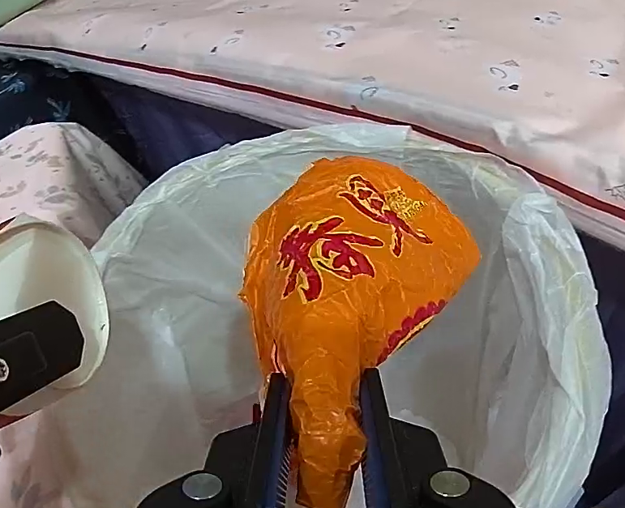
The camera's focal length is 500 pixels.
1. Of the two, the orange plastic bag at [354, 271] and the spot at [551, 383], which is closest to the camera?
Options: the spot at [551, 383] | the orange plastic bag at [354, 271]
the orange plastic bag at [354, 271]
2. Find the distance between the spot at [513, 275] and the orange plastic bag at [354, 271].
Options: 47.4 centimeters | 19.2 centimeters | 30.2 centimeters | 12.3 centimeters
12.3 centimeters
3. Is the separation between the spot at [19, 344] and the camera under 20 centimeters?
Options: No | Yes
Yes
